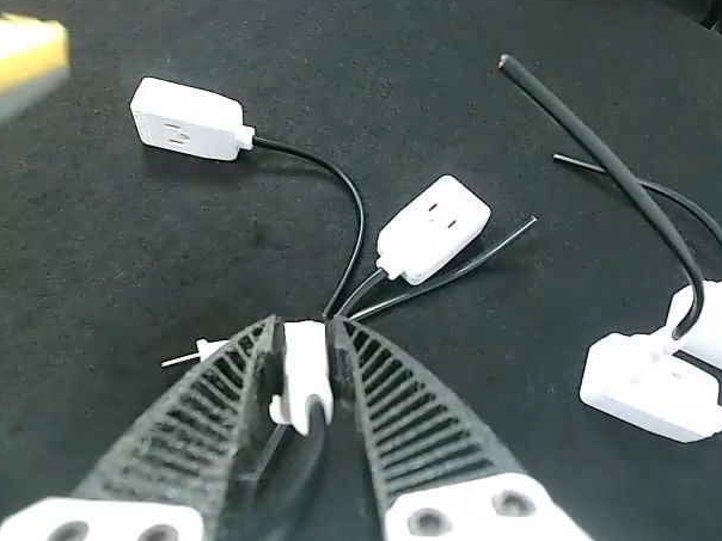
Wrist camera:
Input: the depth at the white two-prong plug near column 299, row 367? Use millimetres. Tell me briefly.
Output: 128mm from the camera.
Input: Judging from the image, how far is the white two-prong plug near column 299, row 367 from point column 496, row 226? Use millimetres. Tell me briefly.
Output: Straight line: 172mm.
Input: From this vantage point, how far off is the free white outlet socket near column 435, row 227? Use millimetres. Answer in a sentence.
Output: The free white outlet socket near column 435, row 227 sits about 246mm away.
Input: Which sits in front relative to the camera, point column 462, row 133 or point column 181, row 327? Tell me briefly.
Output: Point column 181, row 327.
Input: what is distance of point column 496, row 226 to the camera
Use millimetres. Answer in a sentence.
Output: It's 273mm away.
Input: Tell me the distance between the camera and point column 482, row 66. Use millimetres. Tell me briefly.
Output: 320mm from the camera.
